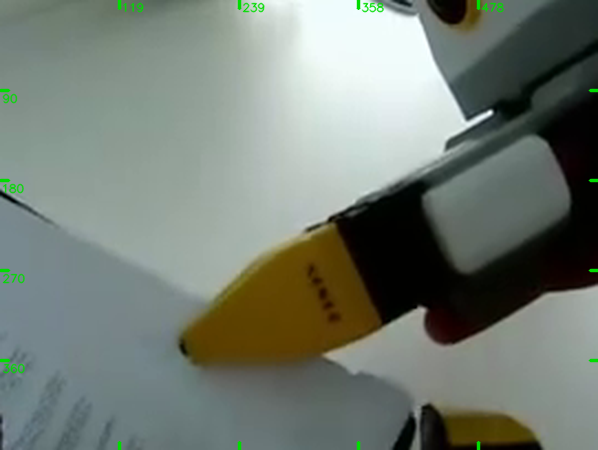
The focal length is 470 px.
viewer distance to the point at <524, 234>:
92mm
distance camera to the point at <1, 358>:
142mm
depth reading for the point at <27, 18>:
439mm
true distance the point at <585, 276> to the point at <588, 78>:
64mm
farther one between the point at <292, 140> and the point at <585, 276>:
the point at <292, 140>
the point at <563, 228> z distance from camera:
93mm
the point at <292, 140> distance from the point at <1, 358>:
229mm
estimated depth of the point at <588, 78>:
98mm
